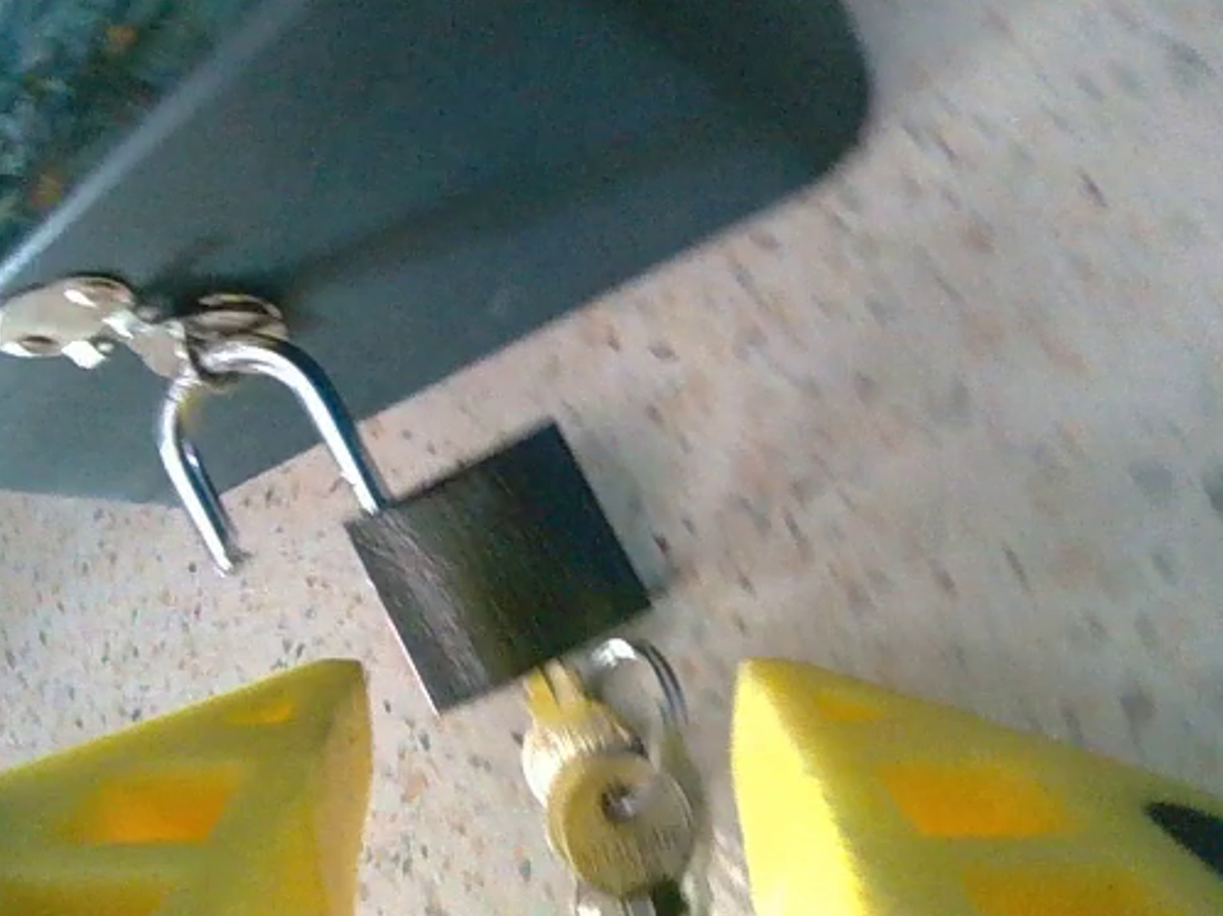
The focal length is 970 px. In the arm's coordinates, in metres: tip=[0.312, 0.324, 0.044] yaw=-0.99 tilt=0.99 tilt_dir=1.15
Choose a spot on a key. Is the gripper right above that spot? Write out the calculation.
Key: at (607, 809)
Where the gripper would land: (731, 697)
Gap right in the image: about -0.015 m
Gap up in the image: about -0.013 m
Image right, in the arm's axes = (cos(yaw), sin(yaw)) = (cos(-0.99), sin(-0.99)) = (0.549, -0.836)
Image up, in the arm's axes = (-sin(yaw), cos(yaw)) = (0.836, 0.549)
Move = gap right * image right + gap up * image up = -0.015 * (0.549, -0.836) + (-0.013) * (0.836, 0.549) = (-0.019, 0.005) m
Target = tip + move = (0.312, 0.324) + (-0.019, 0.005) = (0.293, 0.329) m
Distance to move = sqrt((-0.019)^2 + 0.005^2) = 0.01965 m
Lined up (within 0.02 m)? 0.01965 < 0.02, so yes
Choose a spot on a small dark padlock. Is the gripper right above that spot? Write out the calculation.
Small dark padlock: at (497, 563)
Where the gripper would land: (731, 697)
Gap right in the image: about -0.019 m
Gap up in the image: about 0.016 m
Image right, in the arm's axes = (cos(yaw), sin(yaw)) = (cos(-0.99), sin(-0.99)) = (0.549, -0.836)
Image up, in the arm's axes = (-sin(yaw), cos(yaw)) = (0.836, 0.549)
Move = gap right * image right + gap up * image up = -0.019 * (0.549, -0.836) + 0.016 * (0.836, 0.549) = (0.003, 0.025) m
Target = tip + move = (0.312, 0.324) + (0.003, 0.025) = (0.315, 0.349) m
Distance to move = sqrt(0.003^2 + 0.025^2) = 0.025 m
Lined up (within 0.02 m)? 0.025 >= 0.02, so no
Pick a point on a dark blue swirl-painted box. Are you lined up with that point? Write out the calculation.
Dark blue swirl-painted box: at (362, 72)
Where the gripper would land: (731, 697)
Gap right in the image: about 0.002 m
Gap up in the image: about 0.056 m
Image right, in the arm's axes = (cos(yaw), sin(yaw)) = (cos(-0.99), sin(-0.99)) = (0.549, -0.836)
Image up, in the arm's axes = (-sin(yaw), cos(yaw)) = (0.836, 0.549)
Move = gap right * image right + gap up * image up = 0.002 * (0.549, -0.836) + 0.056 * (0.836, 0.549) = (0.048, 0.029) m
Target = tip + move = (0.312, 0.324) + (0.048, 0.029) = (0.360, 0.353) m
Distance to move = sqrt(0.048^2 + 0.029^2) = 0.056 m
Lined up (within 0.02 m)? 0.056 >= 0.02, so no
